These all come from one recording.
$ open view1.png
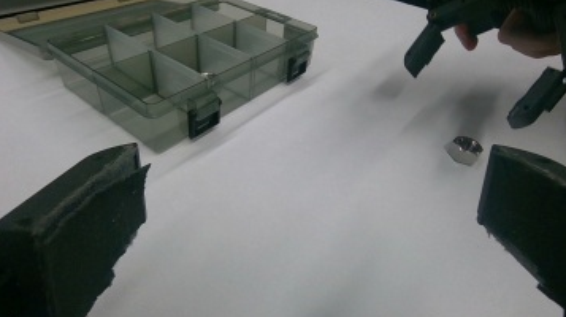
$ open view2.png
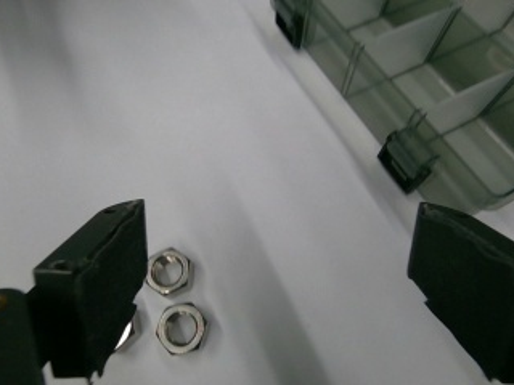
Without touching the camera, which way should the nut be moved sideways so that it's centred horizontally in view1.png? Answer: left
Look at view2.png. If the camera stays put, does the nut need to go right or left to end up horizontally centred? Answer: right
